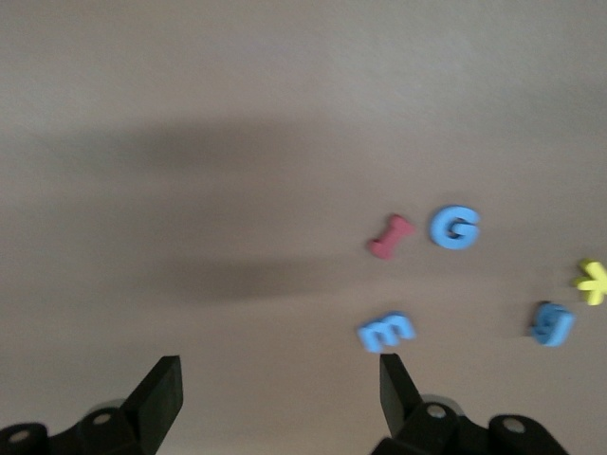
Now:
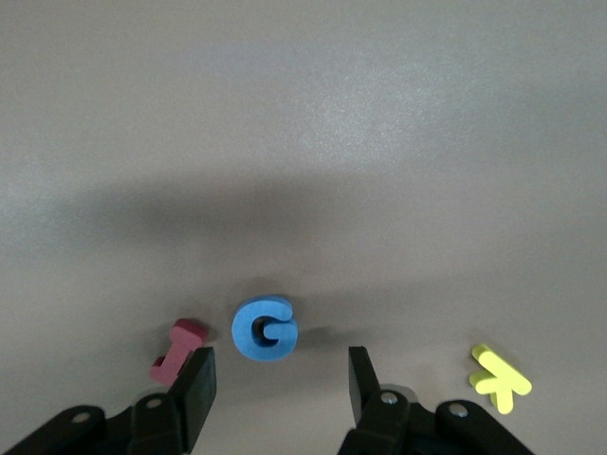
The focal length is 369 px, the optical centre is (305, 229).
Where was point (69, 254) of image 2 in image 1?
[358, 166]
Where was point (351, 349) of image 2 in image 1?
on the gripper
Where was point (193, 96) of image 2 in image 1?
[469, 64]
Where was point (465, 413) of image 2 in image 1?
on the gripper
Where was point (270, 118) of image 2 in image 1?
[516, 86]
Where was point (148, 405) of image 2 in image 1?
on the gripper
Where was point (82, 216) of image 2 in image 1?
[374, 140]
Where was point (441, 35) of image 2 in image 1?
out of view
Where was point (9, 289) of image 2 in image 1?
[311, 186]
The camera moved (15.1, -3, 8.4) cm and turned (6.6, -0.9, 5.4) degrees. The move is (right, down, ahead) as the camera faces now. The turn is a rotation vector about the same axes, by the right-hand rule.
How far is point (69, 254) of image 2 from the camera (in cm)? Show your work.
Match in image 1: (358, 166)
Lens distortion: small
Corrected for the turn = (358, 166) rotated by (-6.6, 0.9, -5.4) degrees = (359, 204)
Parallax in x = 359 - 69 = 290 px
Pixels from centre = 359 - 305 = 54 px
Depth = (focal length * move right - pixels from centre * move ahead) / parallax = (369 * 15.1 - 54 * 8.4) / 290 = (5571.9 - 453.6) / 290 = 5118.3 / 290 = 17.6 cm
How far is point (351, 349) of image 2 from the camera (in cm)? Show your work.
Match in image 1: it moves with the camera, so can't triangulate
Depth by eye ~ 14.9 cm
